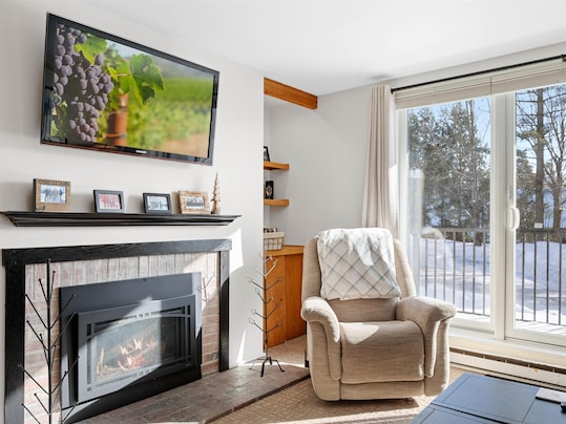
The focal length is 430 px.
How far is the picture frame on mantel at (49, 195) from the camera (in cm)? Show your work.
Endpoints: (33, 195), (70, 195)
Actual size ≈ 19.5 cm
Size in pixels = 70 - 33 = 37 px
Depth = focal length · actual size / size in pixels = 430 · 19.5 / 37 = 226.6 cm
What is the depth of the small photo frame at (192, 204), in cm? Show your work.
Endpoints: (178, 201), (209, 201)
Actual size ≈ 21.3 cm
Size in pixels = 209 - 178 = 31 px
Depth = focal length · actual size / size in pixels = 430 · 21.3 / 31 = 295.5 cm
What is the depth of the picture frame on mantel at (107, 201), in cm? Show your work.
Endpoints: (94, 200), (124, 200)
Actual size ≈ 17.3 cm
Size in pixels = 124 - 94 = 30 px
Depth = focal length · actual size / size in pixels = 430 · 17.3 / 30 = 248.0 cm
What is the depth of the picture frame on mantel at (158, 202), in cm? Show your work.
Endpoints: (143, 203), (171, 203)
Actual size ≈ 18.2 cm
Size in pixels = 171 - 143 = 28 px
Depth = focal length · actual size / size in pixels = 430 · 18.2 / 28 = 279.5 cm
